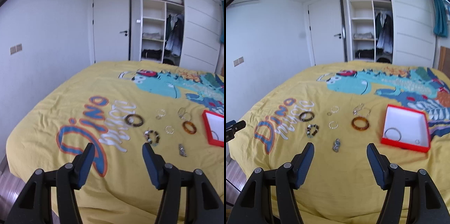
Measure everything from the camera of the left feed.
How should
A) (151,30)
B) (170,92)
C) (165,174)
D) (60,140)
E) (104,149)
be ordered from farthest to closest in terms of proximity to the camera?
(151,30), (170,92), (60,140), (104,149), (165,174)

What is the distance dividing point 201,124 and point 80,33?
2369mm

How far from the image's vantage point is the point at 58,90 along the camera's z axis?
71.0 cm

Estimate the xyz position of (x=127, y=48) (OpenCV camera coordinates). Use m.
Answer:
(0.278, -1.227, 1.820)

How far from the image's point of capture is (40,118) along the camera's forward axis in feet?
1.53

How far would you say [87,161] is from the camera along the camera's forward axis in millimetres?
90

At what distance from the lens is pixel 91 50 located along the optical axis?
7.124ft

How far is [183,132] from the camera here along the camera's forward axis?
1.222 feet

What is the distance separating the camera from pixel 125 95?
0.59m

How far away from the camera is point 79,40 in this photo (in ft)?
5.69

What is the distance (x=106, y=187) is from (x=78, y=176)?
22.9 centimetres

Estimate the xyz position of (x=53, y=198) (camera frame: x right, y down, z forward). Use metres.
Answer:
(-0.169, 0.236, 0.196)

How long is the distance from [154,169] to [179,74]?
1.14m

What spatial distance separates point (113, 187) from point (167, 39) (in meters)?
1.89

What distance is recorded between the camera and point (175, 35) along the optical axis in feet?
3.68

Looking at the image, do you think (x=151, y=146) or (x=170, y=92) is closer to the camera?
(x=151, y=146)

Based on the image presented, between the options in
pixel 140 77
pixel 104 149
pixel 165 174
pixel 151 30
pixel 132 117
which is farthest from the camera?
pixel 151 30

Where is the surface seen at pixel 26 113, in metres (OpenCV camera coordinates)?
(-1.094, 0.008, 1.057)

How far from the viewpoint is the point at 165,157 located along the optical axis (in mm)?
294

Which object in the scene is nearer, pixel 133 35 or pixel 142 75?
pixel 142 75

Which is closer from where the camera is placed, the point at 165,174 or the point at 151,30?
the point at 165,174

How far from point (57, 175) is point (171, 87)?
2.633 feet

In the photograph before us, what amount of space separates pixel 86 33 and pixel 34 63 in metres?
1.44
